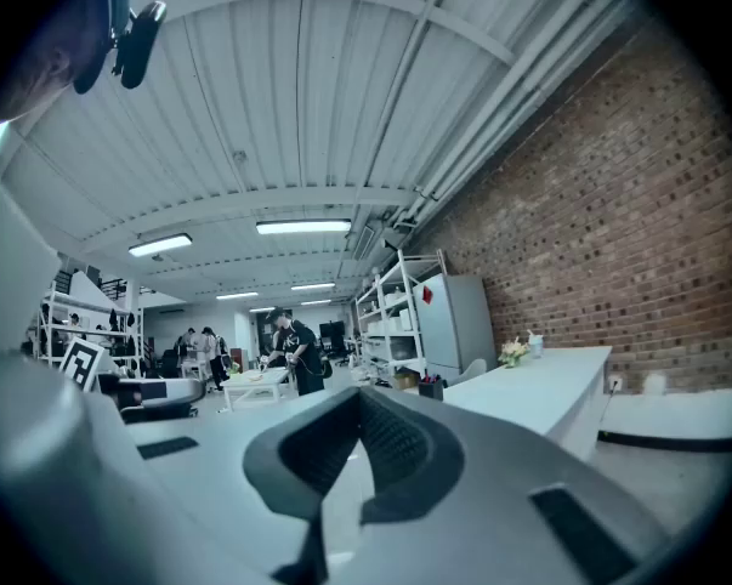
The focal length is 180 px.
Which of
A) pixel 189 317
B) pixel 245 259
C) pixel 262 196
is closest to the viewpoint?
pixel 262 196

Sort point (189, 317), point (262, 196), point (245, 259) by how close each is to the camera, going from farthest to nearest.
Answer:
point (189, 317), point (245, 259), point (262, 196)

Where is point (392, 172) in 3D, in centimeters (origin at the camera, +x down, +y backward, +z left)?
(-150.8, -207.8, -34.2)

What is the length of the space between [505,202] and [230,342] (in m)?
6.559

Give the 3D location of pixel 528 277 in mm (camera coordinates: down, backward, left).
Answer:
(-137, -1311, -1423)

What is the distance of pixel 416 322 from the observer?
2.085 meters

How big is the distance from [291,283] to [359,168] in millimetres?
3703

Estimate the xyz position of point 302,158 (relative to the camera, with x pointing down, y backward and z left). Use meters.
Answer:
(-1.424, -1.639, 0.659)

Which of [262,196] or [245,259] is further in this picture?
[245,259]

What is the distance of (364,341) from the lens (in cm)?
426.3

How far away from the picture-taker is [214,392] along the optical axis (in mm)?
3413

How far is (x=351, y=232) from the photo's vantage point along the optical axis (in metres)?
2.635

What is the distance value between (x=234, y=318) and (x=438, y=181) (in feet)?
19.022

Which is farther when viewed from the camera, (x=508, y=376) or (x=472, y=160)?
(x=472, y=160)

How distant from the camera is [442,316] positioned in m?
1.628

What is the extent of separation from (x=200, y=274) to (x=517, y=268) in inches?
228.36

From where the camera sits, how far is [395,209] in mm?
2844

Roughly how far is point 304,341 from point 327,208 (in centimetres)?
189.5

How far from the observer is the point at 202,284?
3.901m

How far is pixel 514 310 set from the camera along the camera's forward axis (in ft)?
4.830

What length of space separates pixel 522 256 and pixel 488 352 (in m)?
0.957

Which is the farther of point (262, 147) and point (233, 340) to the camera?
point (233, 340)

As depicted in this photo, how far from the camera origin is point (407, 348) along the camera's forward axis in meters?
2.711
